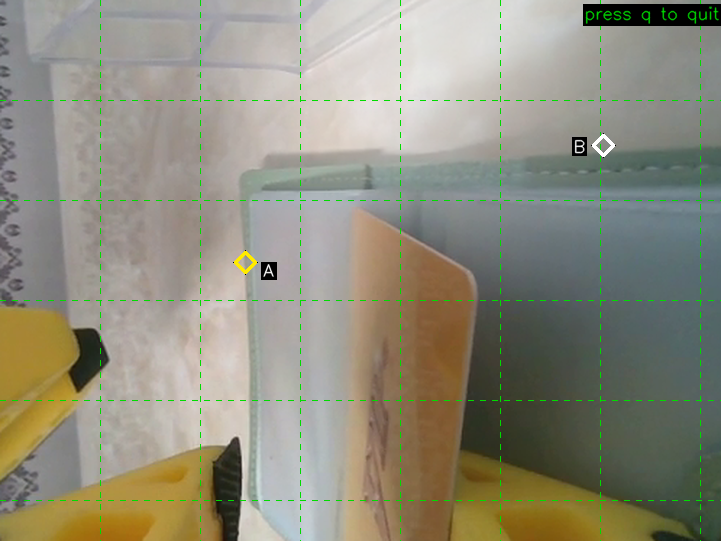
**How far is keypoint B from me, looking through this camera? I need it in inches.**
3.3 inches from the camera.

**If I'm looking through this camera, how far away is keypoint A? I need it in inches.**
It's roughly 7.4 inches from the lens.

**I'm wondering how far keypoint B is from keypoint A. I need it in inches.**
They're about 5.0 inches apart.

